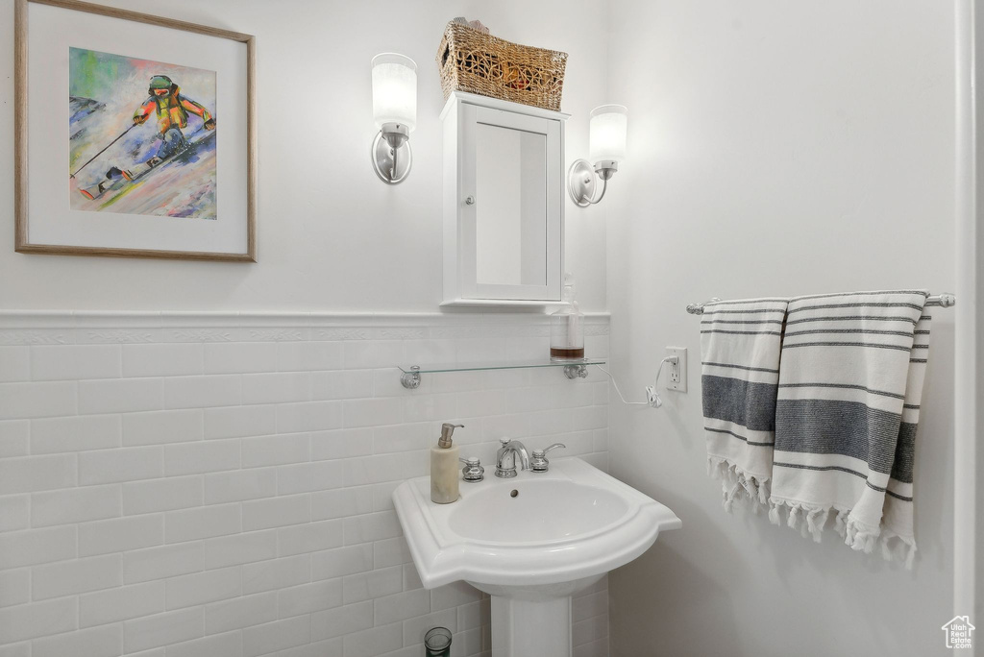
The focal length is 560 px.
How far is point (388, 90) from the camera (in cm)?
120.1
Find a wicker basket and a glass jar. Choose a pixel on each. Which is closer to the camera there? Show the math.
Wicker basket: at (500, 68), depth ≈ 131.1 cm
Glass jar: at (567, 328), depth ≈ 144.9 cm
Compare the depths: 131.1 < 144.9
Answer: wicker basket
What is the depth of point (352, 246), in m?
1.28
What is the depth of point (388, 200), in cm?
131.4
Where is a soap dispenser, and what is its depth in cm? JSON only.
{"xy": [445, 466], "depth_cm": 120.2}
